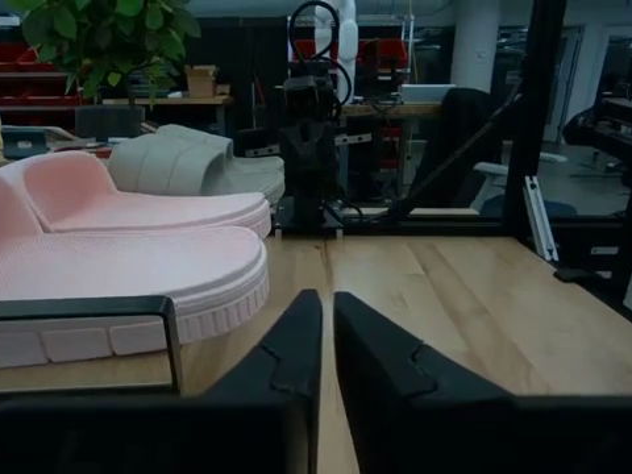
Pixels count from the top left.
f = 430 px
> which is deeper the spot at pixel (192, 315) or the spot at pixel (448, 98)
I think the spot at pixel (448, 98).
> which is deeper the spot at pixel (228, 221) or the spot at pixel (24, 333)
I think the spot at pixel (228, 221).
> which is deeper the spot at pixel (215, 319) or the spot at pixel (399, 245)
I think the spot at pixel (399, 245).
> Judge whether the spot at pixel (493, 53) lies more than 9200mm away from the camera. Return a boolean.
False
